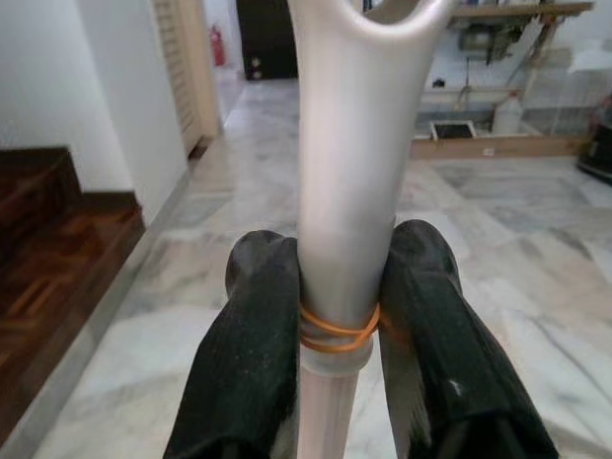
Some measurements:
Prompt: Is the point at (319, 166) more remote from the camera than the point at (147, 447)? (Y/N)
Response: N

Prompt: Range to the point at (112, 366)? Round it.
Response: ~101 cm

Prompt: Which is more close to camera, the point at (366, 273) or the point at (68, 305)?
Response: the point at (366, 273)

